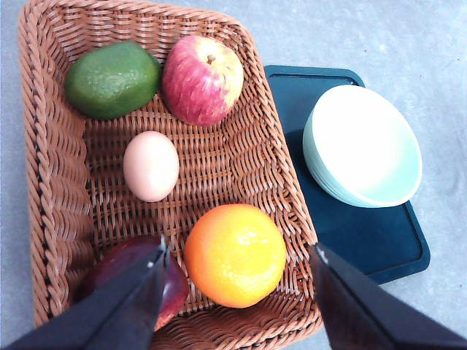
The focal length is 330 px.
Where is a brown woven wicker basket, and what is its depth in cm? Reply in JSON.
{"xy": [50, 183], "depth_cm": 21.4}
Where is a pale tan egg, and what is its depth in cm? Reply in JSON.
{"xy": [151, 166], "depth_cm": 25.7}
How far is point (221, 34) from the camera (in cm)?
33.4
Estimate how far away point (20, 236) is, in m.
0.251
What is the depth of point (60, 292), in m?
0.195
